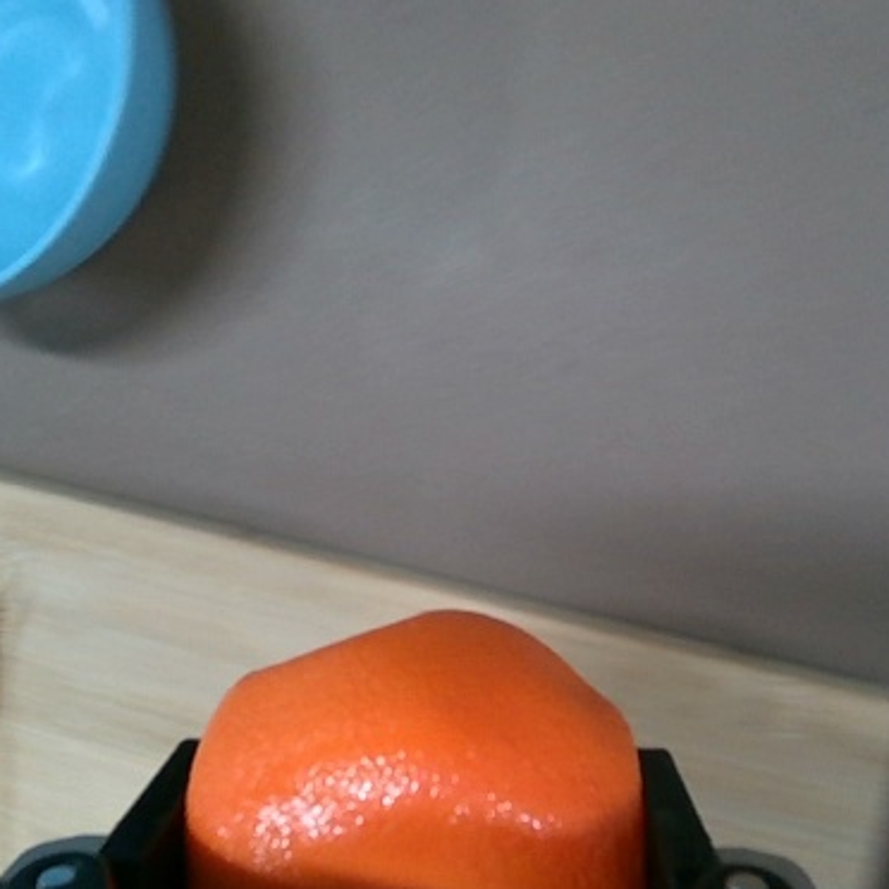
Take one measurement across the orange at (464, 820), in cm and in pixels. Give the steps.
Physical size ≈ 6.4 cm
Opposite edges: (187, 820), (644, 820)
Size in pixels = 644 − 187 = 457 px
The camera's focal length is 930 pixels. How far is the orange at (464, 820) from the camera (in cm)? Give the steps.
Distance from the camera = focal length × physical size ÷ size in pixels = 930 × 6.4 ÷ 457 = 13.0 cm
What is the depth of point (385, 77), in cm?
26.5
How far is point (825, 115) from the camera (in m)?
0.240
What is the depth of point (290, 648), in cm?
26.8
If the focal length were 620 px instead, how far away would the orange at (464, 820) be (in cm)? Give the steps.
Distance from the camera = focal length × physical size ÷ size in pixels = 620 × 6.4 ÷ 457 = 8.7 cm
